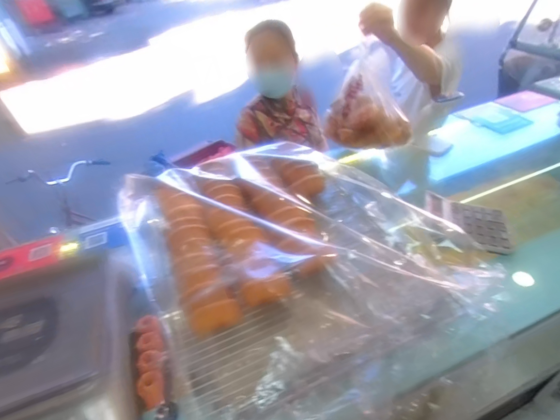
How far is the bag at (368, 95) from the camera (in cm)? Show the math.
Endpoints: (364, 41), (364, 149)
True size ≈ 25.4 cm
Size in the image = 149 - 41 = 108 px
Focal length ≈ 320 px
Distance from the camera = focal length × true size / size in the image = 320 × 25.4 / 108 = 75.3 cm
